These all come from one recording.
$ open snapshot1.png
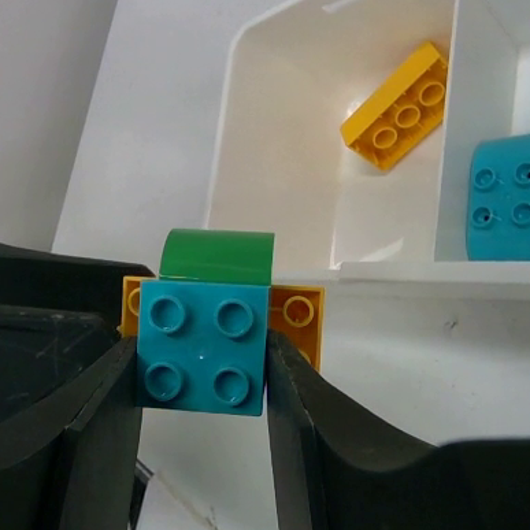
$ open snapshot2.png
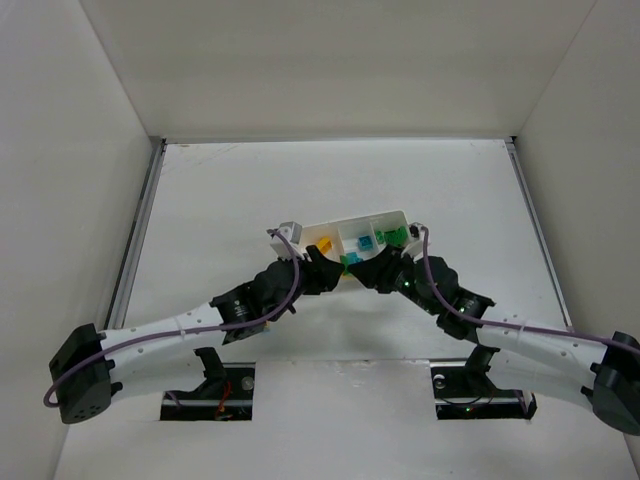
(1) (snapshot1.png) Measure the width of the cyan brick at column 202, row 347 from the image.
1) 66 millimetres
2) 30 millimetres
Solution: 2) 30 millimetres
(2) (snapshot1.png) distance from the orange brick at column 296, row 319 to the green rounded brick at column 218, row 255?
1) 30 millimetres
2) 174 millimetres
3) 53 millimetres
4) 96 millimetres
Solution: 1) 30 millimetres
